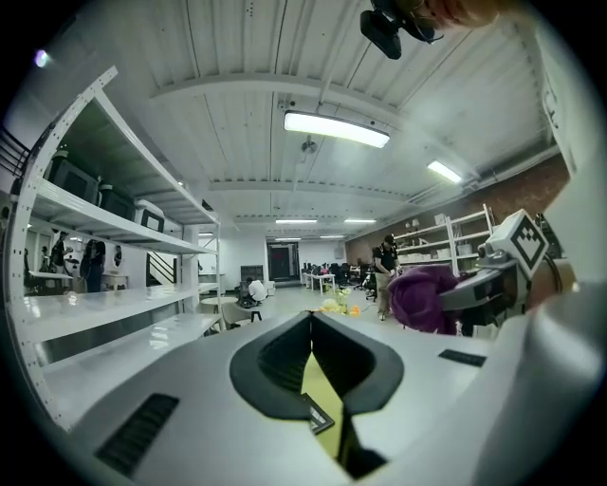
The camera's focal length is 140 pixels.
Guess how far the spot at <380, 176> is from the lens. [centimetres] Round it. 264 centimetres
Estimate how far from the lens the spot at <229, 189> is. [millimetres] 2474 millimetres
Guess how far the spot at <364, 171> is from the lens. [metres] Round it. 2.51 metres
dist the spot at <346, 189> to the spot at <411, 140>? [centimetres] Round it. 164 centimetres
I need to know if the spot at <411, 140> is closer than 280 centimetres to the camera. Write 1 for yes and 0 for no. 1
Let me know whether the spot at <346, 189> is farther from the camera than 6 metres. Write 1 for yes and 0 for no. 0
